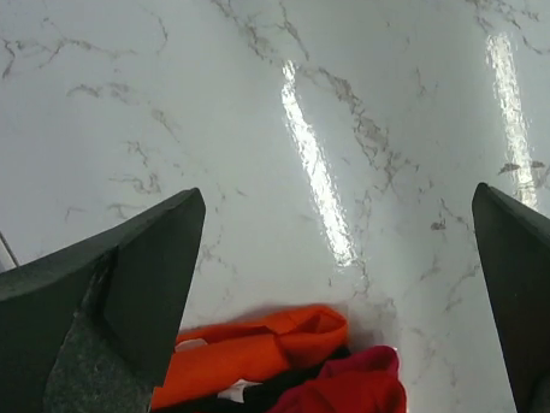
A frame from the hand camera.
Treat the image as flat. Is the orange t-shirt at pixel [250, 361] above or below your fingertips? The orange t-shirt at pixel [250, 361] appears below the fingertips in the image.
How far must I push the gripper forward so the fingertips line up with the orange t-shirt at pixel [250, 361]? Looks like 0.8 centimeters.
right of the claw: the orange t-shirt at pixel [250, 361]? No.
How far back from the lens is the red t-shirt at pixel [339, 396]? Looks like 30.0 centimeters.
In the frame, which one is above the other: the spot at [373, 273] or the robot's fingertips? In the frame, the robot's fingertips are above the spot at [373, 273].
